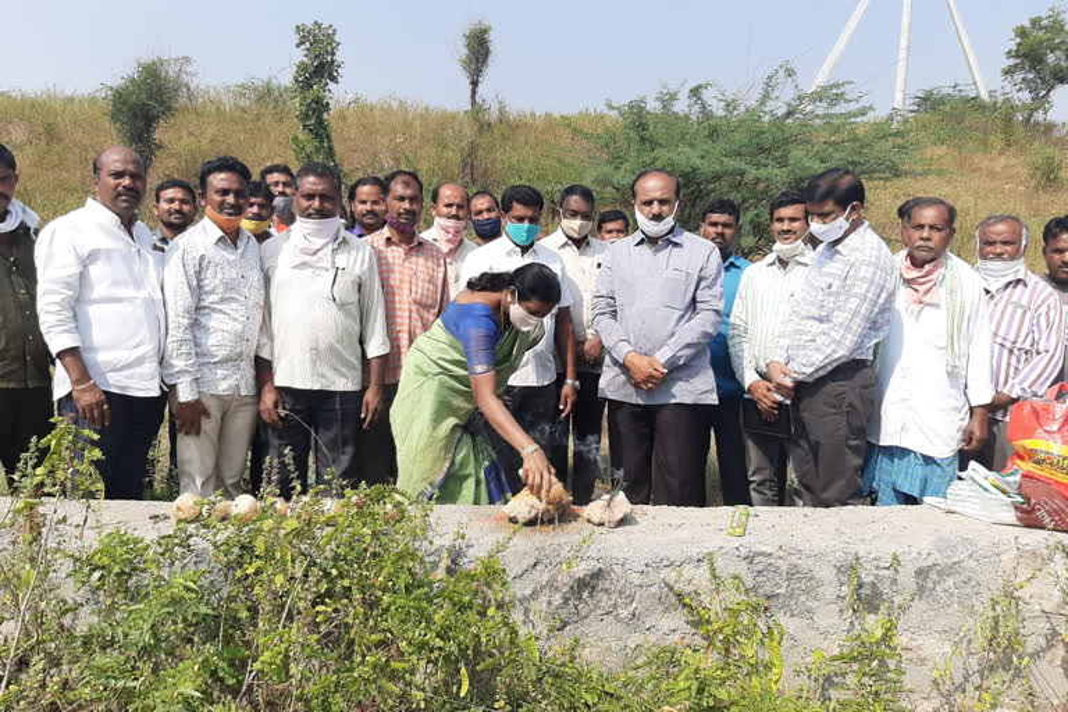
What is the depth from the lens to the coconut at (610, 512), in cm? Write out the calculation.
Opposite edges: (582, 509), (632, 509)
Actual size parallel to the image plane ≈ 16.4 cm
Apparent size = 632 − 582 = 50 px
Focal length ≈ 770 px
Depth = focal length × actual size / apparent size = 770 × 16.4 / 50 = 252.6 cm
